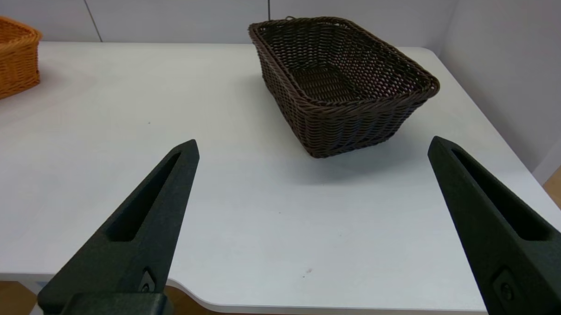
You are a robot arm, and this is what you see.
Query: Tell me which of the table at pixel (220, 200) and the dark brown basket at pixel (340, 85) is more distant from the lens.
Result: That's the dark brown basket.
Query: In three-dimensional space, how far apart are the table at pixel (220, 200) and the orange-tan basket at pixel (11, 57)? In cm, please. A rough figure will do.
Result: Straight line: 46 cm.
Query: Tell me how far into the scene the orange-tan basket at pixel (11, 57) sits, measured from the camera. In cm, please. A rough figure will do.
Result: I'd say 51 cm.
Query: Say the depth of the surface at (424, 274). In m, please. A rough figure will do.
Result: The surface at (424, 274) sits about 0.28 m away.
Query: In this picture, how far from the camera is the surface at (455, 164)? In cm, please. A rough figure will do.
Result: Estimated at 10 cm.
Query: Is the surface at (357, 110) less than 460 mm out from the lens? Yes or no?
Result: yes
